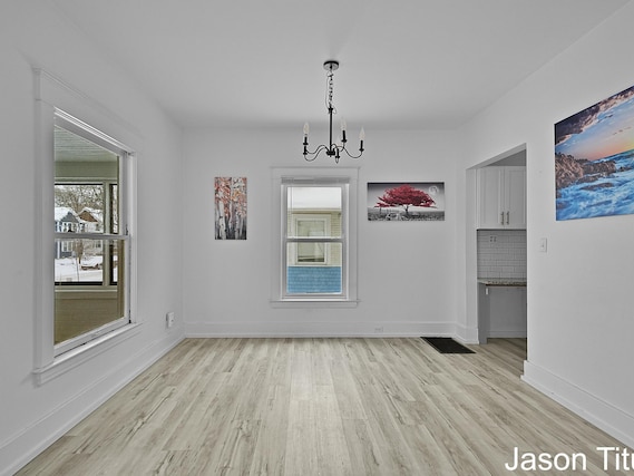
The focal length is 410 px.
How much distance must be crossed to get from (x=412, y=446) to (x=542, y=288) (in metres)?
1.90

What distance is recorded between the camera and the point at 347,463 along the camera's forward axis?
7.50 ft

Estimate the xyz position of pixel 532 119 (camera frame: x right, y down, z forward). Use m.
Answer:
(1.90, -1.04, 3.65)

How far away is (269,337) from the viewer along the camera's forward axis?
5.34 m

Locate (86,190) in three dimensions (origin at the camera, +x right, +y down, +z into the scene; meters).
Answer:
(-1.73, -0.36, 3.05)

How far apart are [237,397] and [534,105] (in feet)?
11.6

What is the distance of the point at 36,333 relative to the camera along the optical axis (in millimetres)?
2374

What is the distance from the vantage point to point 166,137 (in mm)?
4725

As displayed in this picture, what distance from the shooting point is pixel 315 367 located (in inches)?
161

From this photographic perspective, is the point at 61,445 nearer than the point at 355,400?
Yes

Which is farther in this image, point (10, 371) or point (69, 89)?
point (69, 89)

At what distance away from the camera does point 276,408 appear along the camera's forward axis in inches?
120

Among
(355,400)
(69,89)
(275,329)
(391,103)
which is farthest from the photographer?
(275,329)

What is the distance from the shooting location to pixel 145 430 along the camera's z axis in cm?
267

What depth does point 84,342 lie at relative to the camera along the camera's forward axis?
3008 millimetres

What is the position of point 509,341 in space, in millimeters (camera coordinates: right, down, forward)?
(2439, 1313, 5229)

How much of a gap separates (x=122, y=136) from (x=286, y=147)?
2339mm

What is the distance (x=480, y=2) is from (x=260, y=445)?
3043 mm

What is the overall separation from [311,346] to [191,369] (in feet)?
4.86

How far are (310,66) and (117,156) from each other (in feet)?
6.06

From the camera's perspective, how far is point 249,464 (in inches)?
89.2

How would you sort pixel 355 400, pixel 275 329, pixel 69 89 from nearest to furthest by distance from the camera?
pixel 69 89 < pixel 355 400 < pixel 275 329

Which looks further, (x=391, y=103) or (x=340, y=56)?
(x=391, y=103)
